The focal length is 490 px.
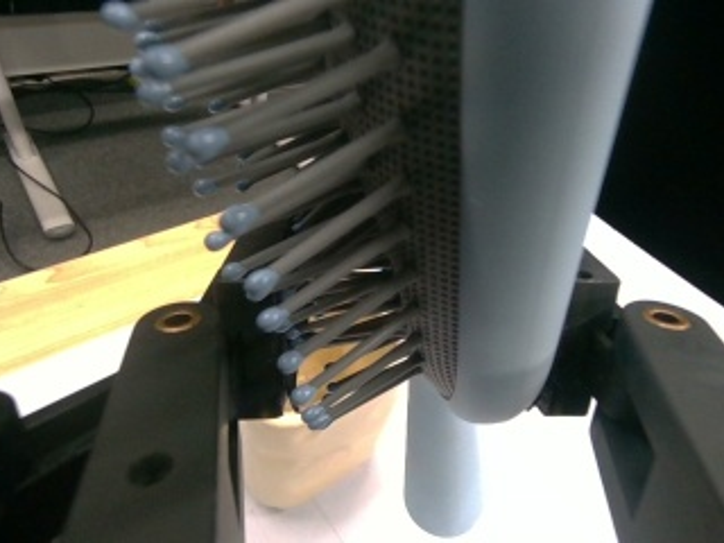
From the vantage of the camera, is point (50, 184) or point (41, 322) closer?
point (41, 322)

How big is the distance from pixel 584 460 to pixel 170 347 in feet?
1.06

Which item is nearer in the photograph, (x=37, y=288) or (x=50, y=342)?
(x=50, y=342)

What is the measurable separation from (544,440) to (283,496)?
17.9 centimetres

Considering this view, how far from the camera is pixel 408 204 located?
6.8 cm

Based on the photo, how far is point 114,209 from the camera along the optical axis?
136.7 centimetres

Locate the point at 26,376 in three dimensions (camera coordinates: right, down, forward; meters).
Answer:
(-0.204, 0.064, 0.300)

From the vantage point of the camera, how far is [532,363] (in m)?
0.08

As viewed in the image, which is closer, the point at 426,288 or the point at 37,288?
the point at 426,288

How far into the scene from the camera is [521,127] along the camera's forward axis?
0.05 meters

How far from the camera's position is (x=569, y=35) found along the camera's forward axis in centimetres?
4.5

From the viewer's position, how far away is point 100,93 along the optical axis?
1.77m

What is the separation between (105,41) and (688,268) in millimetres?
1506

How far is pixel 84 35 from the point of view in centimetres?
133.8

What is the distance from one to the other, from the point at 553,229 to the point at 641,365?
0.091 feet

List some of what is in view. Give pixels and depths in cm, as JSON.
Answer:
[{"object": "brush", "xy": [530, 193], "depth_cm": 5.6}, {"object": "cup", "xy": [311, 460], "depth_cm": 22.3}]

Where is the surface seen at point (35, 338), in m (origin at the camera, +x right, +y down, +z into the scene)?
(-0.224, 0.046, 0.338)

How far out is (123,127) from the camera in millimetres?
1646
